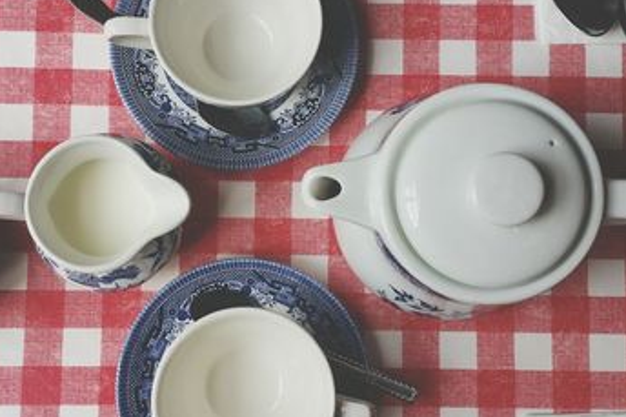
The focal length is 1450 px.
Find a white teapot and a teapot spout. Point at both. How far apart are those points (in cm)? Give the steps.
White teapot: pixel (474, 201), depth ≈ 73.9 cm
Teapot spout: pixel (341, 190), depth ≈ 77.3 cm
Gap across the image ≈ 6.6 cm
Depth gap = 77.3 - 73.9 = 3.4 cm
Total distance = √(gap across the image² + depth gap²) = √(6.6² + 3.4²) = 7.4 cm
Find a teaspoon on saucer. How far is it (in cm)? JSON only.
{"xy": [335, 359], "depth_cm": 86.2}
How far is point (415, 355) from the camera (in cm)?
88.1
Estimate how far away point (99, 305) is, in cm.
88.0
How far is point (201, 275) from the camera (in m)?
0.870
